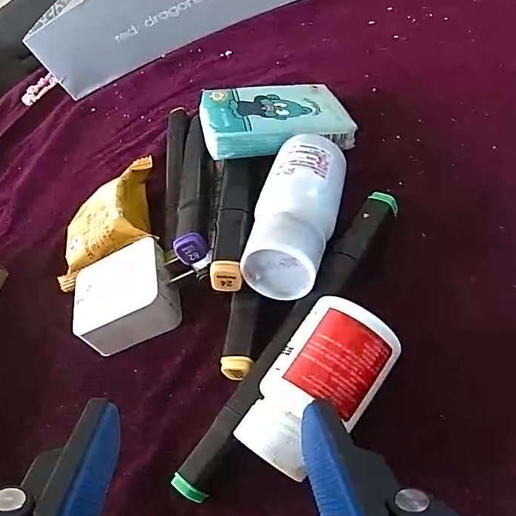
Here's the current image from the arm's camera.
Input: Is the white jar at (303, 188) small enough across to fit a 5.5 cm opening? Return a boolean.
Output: True
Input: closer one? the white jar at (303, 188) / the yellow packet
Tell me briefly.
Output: Should be the white jar.
